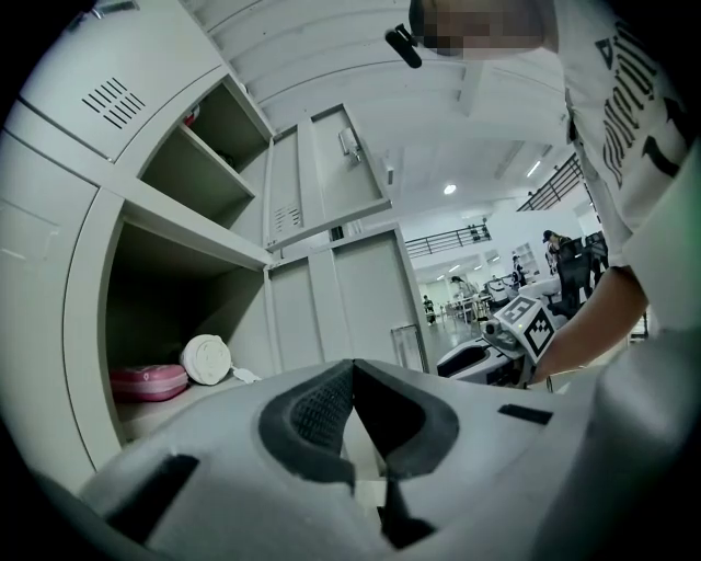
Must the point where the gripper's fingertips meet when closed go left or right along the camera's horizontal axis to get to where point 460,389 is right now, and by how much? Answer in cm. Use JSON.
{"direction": "right", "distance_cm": 4.1}

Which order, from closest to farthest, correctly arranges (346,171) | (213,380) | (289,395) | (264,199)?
(289,395) → (213,380) → (346,171) → (264,199)

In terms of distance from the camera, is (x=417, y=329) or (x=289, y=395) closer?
(x=289, y=395)

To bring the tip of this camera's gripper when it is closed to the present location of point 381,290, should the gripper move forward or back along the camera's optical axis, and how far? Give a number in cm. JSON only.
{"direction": "forward", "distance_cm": 13.1}

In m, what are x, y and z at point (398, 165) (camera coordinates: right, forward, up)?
(1.290, 3.793, 3.006)

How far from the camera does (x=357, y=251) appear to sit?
0.26 metres

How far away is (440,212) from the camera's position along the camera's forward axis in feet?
19.18

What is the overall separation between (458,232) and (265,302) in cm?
712.8

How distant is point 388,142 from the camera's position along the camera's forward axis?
1.27m

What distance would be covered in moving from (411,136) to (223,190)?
5.568 ft

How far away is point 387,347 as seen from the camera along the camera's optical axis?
0.22 meters

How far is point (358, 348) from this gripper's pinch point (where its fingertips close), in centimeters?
13.4

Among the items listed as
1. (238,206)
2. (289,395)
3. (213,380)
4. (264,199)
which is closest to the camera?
(289,395)

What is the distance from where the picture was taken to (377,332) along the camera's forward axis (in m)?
0.23

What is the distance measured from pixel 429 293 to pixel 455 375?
648.4 cm

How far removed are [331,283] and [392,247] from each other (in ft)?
0.36

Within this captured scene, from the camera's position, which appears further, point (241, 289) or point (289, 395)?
point (241, 289)

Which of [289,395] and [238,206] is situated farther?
[238,206]

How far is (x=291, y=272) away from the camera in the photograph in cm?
28.8

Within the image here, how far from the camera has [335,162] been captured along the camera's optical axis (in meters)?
0.30

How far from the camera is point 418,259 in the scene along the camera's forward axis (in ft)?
19.81

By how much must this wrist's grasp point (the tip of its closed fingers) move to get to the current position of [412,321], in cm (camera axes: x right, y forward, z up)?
(8.1, 11.1, -0.7)

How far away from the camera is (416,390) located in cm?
6.3

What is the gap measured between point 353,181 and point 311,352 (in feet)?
1.01

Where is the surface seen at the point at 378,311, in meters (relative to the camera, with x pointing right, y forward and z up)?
(0.042, 0.237, -0.048)

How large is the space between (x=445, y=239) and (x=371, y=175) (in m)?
6.75

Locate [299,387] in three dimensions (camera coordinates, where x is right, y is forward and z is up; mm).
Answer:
(-24, 68, -52)
